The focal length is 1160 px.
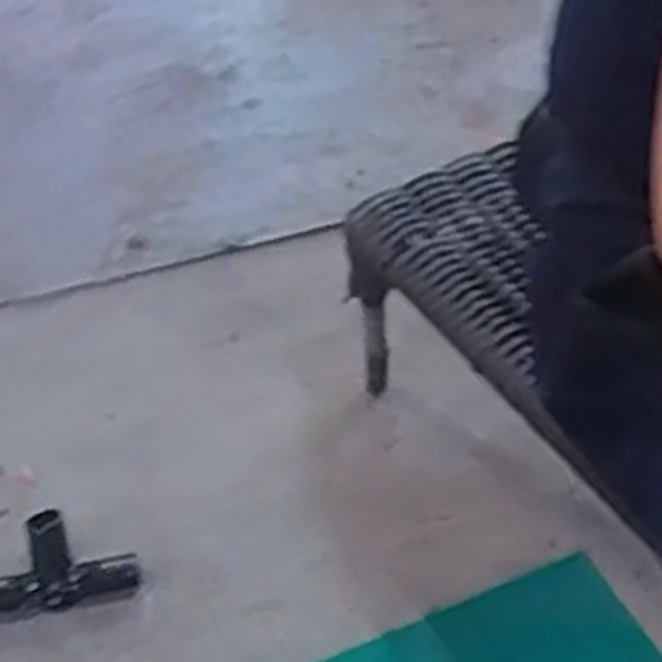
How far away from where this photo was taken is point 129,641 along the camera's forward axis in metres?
0.852

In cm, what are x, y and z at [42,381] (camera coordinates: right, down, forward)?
(-25.7, 4.5, 101.5)

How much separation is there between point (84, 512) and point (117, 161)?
1.444 feet

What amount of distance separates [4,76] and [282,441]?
0.611 m

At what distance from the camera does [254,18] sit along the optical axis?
1.442 m

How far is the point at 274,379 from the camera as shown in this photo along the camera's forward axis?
1.040m

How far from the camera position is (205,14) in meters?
1.416

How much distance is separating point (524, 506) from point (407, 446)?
0.106 m

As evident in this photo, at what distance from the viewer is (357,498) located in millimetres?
940

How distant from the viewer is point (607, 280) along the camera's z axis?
0.669 meters

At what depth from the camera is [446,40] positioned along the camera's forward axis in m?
1.386

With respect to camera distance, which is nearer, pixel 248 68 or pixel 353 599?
pixel 353 599

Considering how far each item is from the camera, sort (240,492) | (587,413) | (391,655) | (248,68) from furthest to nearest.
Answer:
(248,68)
(240,492)
(391,655)
(587,413)

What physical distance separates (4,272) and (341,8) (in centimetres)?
56.5

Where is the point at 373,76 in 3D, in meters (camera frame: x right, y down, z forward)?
(0.046, -0.285, 1.326)

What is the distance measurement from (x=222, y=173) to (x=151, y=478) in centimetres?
38.9

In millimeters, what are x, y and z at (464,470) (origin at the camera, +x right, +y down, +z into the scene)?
(108, 115, 962)

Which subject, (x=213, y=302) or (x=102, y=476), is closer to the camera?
(x=102, y=476)

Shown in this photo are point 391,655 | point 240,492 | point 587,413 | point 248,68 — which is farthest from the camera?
point 248,68

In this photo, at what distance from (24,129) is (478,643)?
29.61 inches

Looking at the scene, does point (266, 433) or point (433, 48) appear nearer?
point (266, 433)

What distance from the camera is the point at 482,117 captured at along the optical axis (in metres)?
1.315

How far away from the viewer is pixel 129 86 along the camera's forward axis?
1321mm
